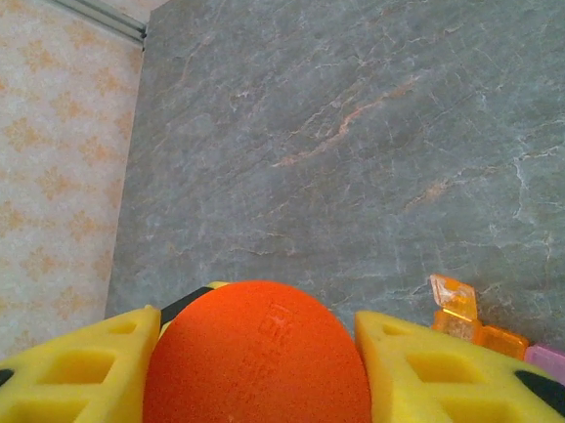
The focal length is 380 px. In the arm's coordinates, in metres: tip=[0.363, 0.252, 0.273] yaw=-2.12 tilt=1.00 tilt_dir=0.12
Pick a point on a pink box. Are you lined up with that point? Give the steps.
Pink box: pixel (546, 359)
Going straight down, the gripper lands at: (262, 328)
Error right in the picture ≈ 0.020 m
Error up in the picture ≈ -0.032 m
Picture right, in the arm's axes = (cos(yaw), sin(yaw)) = (cos(-2.12), sin(-2.12)) = (-0.522, -0.853)
Picture up, in the arm's axes = (-sin(yaw), cos(yaw)) = (0.853, -0.522)
Move = error right × picture right + error up × picture up = 0.020 × (-0.522, -0.853) + (-0.032) × (0.853, -0.522) = (-0.038, 0.000) m
Goal = tip + move = (0.363, 0.252) + (-0.038, 0.000) = (0.325, 0.252) m
Distance to move = √((-0.038)² + 0.000²) = 0.038 m
Lined up (within 0.02 m)? 0.038 ≥ 0.02, so no
